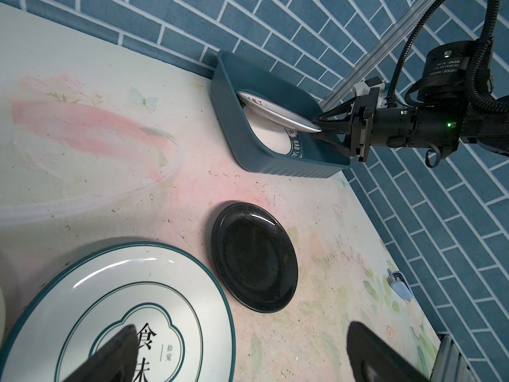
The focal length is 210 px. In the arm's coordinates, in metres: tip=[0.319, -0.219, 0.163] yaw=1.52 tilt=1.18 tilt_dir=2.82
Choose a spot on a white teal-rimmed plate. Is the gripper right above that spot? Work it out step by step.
White teal-rimmed plate: at (142, 284)
Where the gripper would land: (146, 357)
Offset right in the picture ≈ -0.020 m
Offset up in the picture ≈ 0.058 m
Picture right, in the arm's axes = (cos(yaw), sin(yaw)) = (cos(1.52), sin(1.52)) = (0.051, 0.999)
Picture up, in the arm's axes = (-sin(yaw), cos(yaw)) = (-0.999, 0.051)
Move = offset right * picture right + offset up * picture up = -0.020 * (0.051, 0.999) + 0.058 * (-0.999, 0.051) = (-0.059, -0.017) m
New position = tip + move = (0.319, -0.219) + (-0.059, -0.017) = (0.260, -0.236) m
Length of the move = sqrt((-0.059)^2 + (-0.017)^2) = 0.061 m
Lined up (within 0.02 m)? 0.061 >= 0.02, so no
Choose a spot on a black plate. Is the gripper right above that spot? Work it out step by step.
Black plate: at (253, 251)
Where the gripper would land: (146, 357)
Offset right in the picture ≈ 0.119 m
Offset up in the picture ≈ 0.125 m
Picture right, in the arm's axes = (cos(yaw), sin(yaw)) = (cos(1.52), sin(1.52)) = (0.051, 0.999)
Picture up, in the arm's axes = (-sin(yaw), cos(yaw)) = (-0.999, 0.051)
Move = offset right * picture right + offset up * picture up = 0.119 * (0.051, 0.999) + 0.125 * (-0.999, 0.051) = (-0.119, 0.125) m
New position = tip + move = (0.319, -0.219) + (-0.119, 0.125) = (0.200, -0.094) m
Length of the move = sqrt((-0.119)^2 + 0.125^2) = 0.173 m
Lined up (within 0.02 m)? 0.173 >= 0.02, so no
